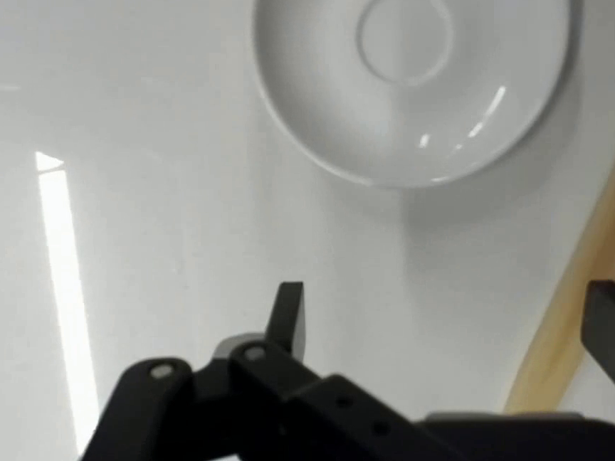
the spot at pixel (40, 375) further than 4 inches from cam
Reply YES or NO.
YES.

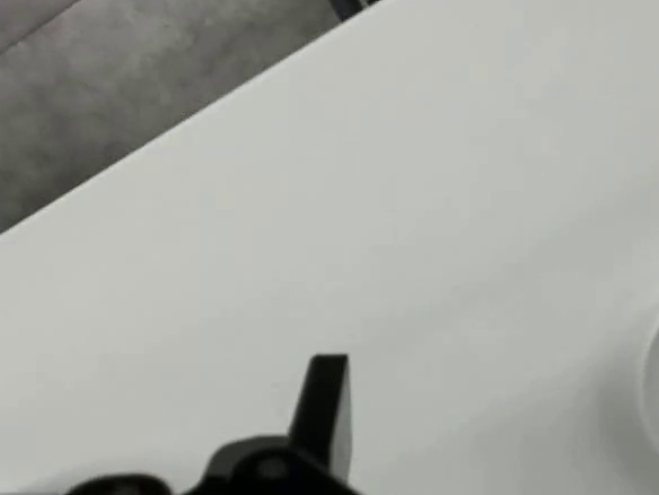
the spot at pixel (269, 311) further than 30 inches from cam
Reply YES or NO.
NO.

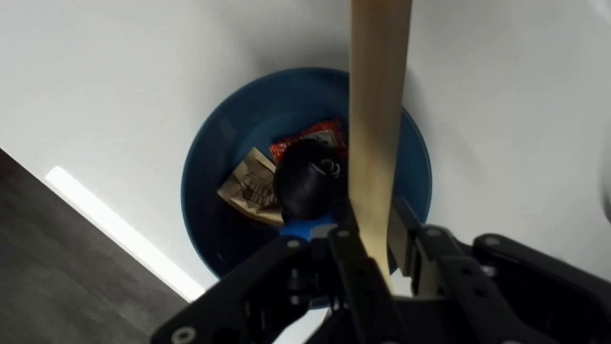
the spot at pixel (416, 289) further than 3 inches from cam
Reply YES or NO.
YES.

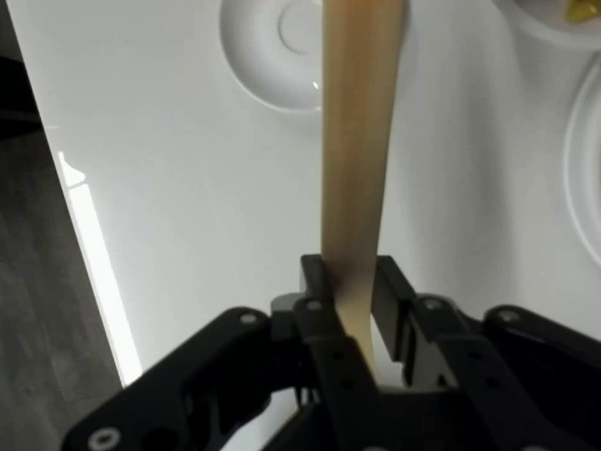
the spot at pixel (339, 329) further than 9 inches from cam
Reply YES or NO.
NO.

